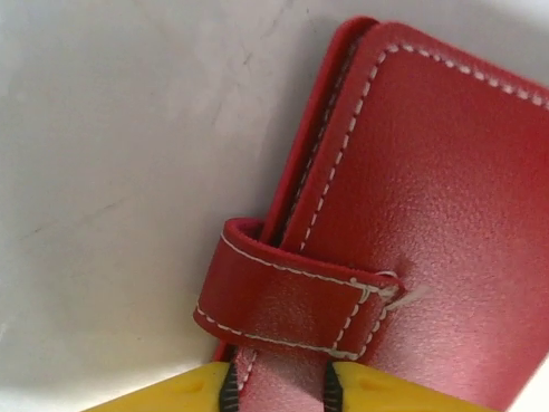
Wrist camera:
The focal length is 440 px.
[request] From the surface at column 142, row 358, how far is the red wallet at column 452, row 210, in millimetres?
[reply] Close to 69 millimeters.
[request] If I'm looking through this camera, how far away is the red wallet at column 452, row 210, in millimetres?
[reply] Around 81 millimeters.
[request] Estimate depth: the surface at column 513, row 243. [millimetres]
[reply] Estimated at 87 millimeters.
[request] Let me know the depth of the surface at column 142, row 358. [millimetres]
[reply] It's 91 millimeters away.
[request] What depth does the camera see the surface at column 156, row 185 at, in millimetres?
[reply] 79 millimeters or so.
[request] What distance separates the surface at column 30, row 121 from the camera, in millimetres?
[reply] Depth: 69 millimeters.
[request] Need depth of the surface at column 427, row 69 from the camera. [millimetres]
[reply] 71 millimeters, roughly.
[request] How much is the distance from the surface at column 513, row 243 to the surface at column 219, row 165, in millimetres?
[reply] Around 60 millimeters.
